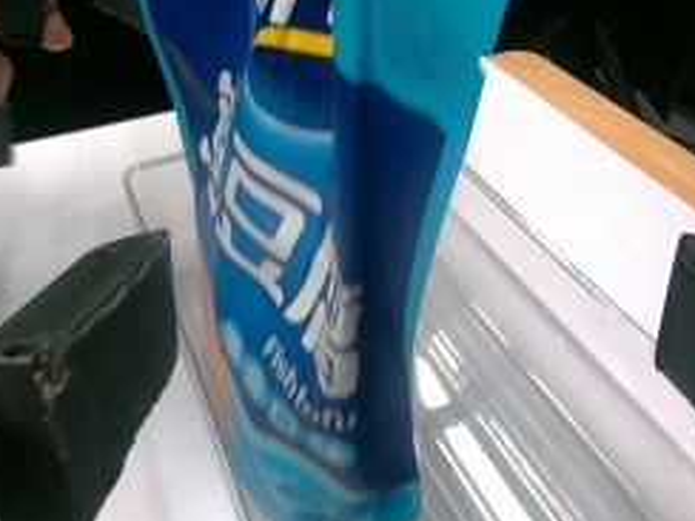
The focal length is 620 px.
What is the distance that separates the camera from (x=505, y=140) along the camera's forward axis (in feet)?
1.506

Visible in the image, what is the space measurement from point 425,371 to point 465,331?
3.4 cm

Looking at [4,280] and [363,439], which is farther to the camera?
[4,280]

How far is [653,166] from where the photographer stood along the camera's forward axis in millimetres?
462

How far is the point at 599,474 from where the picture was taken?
0.882 ft

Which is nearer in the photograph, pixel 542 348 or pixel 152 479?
pixel 152 479

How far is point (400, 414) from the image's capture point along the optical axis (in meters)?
0.149

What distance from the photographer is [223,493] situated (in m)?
0.266

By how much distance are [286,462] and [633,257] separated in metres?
0.271

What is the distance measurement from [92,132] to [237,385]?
0.352m

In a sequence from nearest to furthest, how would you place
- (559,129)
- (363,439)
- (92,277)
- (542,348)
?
(92,277), (363,439), (542,348), (559,129)

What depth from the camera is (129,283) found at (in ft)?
0.266

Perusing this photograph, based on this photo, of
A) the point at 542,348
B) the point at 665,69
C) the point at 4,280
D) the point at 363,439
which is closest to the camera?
the point at 363,439

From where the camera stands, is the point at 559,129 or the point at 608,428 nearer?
the point at 608,428

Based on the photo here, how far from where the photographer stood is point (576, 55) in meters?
1.419

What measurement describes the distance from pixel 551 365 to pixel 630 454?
54mm

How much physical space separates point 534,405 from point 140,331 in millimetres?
247

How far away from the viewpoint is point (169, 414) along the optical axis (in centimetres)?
29.5

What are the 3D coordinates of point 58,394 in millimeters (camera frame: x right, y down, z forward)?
(-30, 14, 65)

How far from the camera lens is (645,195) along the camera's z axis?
1.342 ft

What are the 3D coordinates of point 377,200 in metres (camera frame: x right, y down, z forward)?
(0.005, -0.011, 0.112)

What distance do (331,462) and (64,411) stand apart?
0.107m

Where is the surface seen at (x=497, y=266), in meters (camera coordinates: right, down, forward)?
(0.088, 0.003, 0.363)
